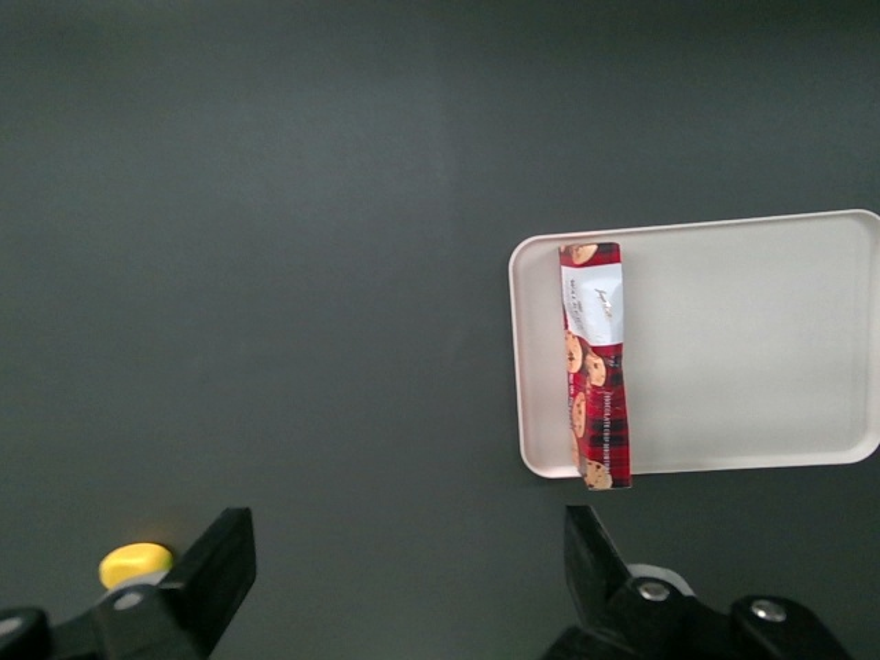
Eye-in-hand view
How long is the long red plaid cookie box, as best you can tell? Use meters. Just the number.
0.229

The long red plaid cookie box and the tray: which of them is farther from the lens?
tray

How far from the tray at [752, 336] is the long red plaid cookie box at [591, 268]? Use meters. Just the number.
0.210

